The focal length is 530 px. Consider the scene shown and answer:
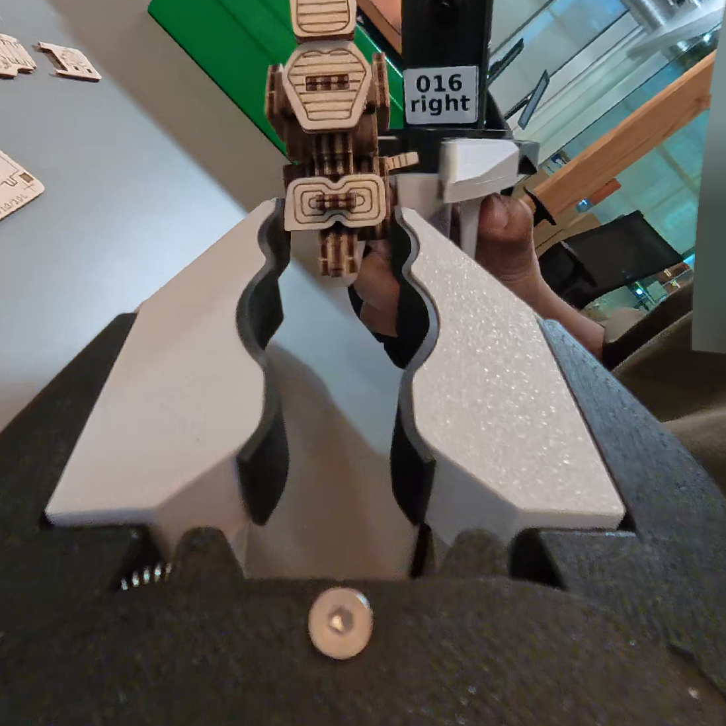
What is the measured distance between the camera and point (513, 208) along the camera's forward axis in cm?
24.5

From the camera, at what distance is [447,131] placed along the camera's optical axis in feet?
0.758

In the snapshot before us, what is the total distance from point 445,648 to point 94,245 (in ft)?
0.696

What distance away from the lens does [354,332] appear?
1.159 feet

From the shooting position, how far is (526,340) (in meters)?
0.091

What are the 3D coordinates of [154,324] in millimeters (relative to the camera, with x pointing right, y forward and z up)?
(-36, 91, 8)

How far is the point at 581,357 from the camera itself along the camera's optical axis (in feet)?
0.288

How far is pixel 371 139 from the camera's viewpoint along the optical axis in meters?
0.121

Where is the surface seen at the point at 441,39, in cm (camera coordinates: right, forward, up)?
(3.9, 24.3, 16.6)

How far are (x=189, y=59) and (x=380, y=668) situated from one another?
0.459m

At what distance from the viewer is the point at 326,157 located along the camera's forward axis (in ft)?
0.397

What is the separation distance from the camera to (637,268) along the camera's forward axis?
2137 millimetres

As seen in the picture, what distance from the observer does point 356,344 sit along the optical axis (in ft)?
1.139

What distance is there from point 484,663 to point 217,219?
0.283 meters

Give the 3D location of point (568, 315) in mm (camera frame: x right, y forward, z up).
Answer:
(135, 357, 37)
